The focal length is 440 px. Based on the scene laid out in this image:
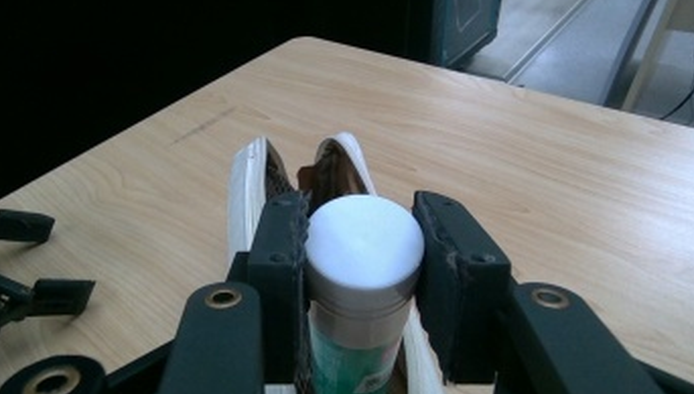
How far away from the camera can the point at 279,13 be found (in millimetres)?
1370

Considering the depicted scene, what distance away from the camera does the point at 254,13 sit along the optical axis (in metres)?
1.281

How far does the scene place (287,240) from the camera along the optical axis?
81 mm

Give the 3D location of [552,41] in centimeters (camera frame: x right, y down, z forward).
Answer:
(89.3, -67.6, 196.4)

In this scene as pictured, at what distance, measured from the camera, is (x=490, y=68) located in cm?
182.7

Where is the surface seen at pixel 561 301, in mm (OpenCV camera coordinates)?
(34, 17, 72)

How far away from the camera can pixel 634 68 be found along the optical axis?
1.485 meters

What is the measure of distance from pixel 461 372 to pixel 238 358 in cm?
4.3

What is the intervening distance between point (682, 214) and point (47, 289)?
1.472 feet

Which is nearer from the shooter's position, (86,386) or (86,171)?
(86,386)

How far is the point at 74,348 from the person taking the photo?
0.915 feet

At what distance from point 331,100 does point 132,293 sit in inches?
11.56

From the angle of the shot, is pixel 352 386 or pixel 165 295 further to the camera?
pixel 165 295

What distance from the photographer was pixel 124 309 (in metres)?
0.301

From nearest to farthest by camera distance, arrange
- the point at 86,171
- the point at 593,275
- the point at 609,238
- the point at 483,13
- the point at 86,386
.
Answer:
the point at 86,386 < the point at 593,275 < the point at 609,238 < the point at 86,171 < the point at 483,13

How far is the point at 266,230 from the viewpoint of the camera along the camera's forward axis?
3.35 inches

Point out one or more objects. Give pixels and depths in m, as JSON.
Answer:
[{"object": "white-capped green tube", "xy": [360, 303], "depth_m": 0.087}]

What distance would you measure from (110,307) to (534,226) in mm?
315
